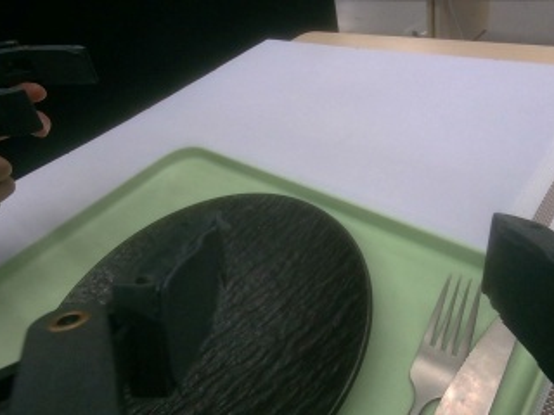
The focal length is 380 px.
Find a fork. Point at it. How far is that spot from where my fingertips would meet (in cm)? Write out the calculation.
Where the fingertips would meet: at (349, 229), depth ~ 11.2 cm
Fork: at (447, 346), depth ~ 20.0 cm
Forward = object depth - fingertip depth = 20.0 - 11.2 = 8.8 cm
Right of the fingertips ~ 5.9 cm
Down from the fingertips ~ 6.8 cm
Distance = sqrt(forward**2 + right**2 + down**2) = sqrt(8.8**2 + 5.9**2 + 6.8**2) = 12.6 cm
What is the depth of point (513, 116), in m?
0.343
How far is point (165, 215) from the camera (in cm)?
33.3
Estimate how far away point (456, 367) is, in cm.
19.1
